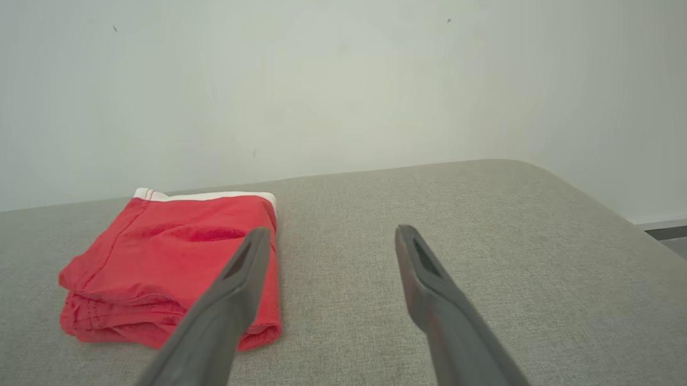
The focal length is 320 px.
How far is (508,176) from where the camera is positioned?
45.2 cm

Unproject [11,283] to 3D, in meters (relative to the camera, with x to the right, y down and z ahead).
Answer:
(-0.335, 0.089, 0.296)

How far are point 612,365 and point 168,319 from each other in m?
0.30

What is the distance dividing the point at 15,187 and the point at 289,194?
679 millimetres

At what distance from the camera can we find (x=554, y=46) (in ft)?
1.99

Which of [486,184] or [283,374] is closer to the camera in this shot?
[283,374]

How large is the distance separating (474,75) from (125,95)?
664mm

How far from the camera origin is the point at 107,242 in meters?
0.25

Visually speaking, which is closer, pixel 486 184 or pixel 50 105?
pixel 486 184

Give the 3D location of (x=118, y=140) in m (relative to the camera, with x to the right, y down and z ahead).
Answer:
(-0.453, -0.106, 0.641)

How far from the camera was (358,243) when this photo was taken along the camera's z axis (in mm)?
316

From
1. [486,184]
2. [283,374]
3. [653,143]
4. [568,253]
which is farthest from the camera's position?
[653,143]

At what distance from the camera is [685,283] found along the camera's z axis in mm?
248

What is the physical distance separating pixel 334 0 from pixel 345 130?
0.724 ft

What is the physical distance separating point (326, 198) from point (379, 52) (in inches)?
13.15

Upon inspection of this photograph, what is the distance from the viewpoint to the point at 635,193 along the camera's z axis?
737 mm

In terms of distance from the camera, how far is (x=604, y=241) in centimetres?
30.5

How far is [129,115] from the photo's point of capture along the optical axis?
0.62 metres

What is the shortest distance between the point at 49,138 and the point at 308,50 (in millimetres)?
551

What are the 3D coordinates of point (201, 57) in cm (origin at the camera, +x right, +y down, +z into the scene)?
(-25.6, -24.3, 59.3)

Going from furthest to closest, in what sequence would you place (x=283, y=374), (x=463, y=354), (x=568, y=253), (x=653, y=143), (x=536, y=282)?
1. (x=653, y=143)
2. (x=568, y=253)
3. (x=536, y=282)
4. (x=283, y=374)
5. (x=463, y=354)

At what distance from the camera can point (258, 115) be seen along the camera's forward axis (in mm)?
637
